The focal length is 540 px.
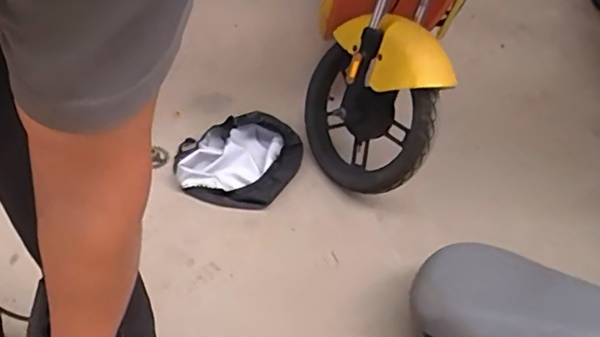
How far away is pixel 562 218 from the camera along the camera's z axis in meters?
1.490

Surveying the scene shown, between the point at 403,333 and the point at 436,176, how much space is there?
2.154 ft

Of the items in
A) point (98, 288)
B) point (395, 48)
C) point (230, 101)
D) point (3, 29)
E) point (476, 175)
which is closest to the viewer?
point (3, 29)

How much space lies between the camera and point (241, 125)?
4.864 feet

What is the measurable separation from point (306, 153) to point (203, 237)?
0.384m

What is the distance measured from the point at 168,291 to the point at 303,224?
38.3cm

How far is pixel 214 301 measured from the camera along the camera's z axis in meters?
1.133

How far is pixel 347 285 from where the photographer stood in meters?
1.219

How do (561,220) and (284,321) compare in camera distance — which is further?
(561,220)

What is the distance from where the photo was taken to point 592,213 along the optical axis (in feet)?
4.852

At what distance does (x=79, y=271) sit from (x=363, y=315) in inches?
34.71

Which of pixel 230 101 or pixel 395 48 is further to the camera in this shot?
pixel 230 101

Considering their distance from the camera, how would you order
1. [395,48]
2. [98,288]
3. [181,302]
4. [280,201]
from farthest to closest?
[280,201]
[395,48]
[181,302]
[98,288]

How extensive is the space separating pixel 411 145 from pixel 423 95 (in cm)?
11.5

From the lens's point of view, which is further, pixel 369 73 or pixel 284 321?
pixel 369 73

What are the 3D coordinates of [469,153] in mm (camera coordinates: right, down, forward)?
(485, -43, 1654)

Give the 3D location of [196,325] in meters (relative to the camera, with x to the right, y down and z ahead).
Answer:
(-0.210, 0.314, 1.068)

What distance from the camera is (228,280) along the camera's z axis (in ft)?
3.891

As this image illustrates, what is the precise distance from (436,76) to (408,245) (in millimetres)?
389

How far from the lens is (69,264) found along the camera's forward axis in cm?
37.1

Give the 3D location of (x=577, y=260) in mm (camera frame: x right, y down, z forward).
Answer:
(666, 224, 1414)

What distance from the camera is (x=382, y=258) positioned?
4.186ft

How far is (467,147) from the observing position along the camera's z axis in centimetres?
166.5
